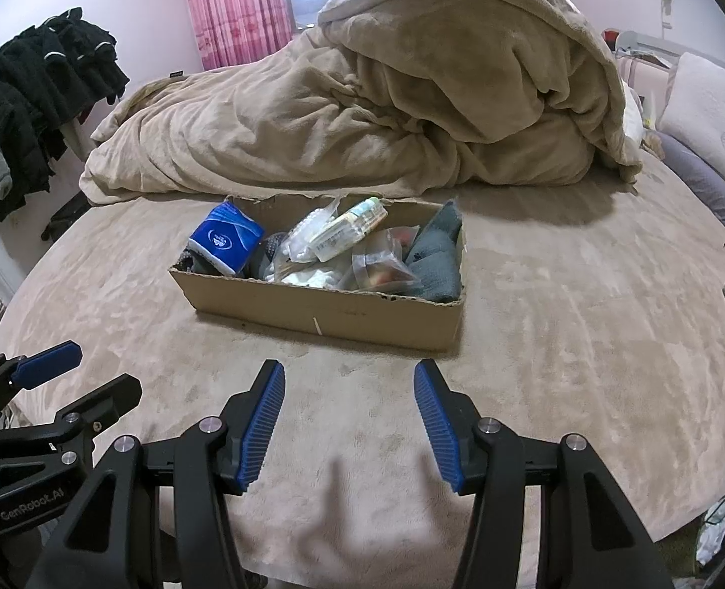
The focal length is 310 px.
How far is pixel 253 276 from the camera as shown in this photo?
0.293 metres

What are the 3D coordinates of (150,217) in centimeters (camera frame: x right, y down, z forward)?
(-39.4, -14.2, 46.5)

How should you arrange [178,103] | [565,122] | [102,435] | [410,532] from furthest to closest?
[178,103] → [565,122] → [102,435] → [410,532]

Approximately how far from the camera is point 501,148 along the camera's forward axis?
0.385m

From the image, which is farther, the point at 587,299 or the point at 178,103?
the point at 178,103

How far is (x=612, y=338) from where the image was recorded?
0.230m

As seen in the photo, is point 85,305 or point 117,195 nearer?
point 85,305

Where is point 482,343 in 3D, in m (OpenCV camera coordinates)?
(0.103, 0.042, 0.249)

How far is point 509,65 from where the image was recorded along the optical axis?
0.233 metres

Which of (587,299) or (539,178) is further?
(539,178)

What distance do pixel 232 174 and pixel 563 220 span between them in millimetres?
514

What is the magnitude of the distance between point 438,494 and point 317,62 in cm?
51.3

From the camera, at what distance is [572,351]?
22.9cm

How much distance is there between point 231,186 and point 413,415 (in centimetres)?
42.8

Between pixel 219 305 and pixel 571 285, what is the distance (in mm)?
364

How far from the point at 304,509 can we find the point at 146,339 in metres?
0.237

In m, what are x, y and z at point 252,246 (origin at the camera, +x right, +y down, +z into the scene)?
(-0.106, -0.047, 0.283)

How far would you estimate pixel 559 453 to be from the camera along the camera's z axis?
6.7 centimetres

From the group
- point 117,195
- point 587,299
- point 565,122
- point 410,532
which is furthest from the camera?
point 117,195

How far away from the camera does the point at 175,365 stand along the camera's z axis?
0.821 ft

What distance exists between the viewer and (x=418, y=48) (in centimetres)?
25.4

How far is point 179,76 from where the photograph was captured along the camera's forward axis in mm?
633

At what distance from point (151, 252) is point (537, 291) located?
515 millimetres
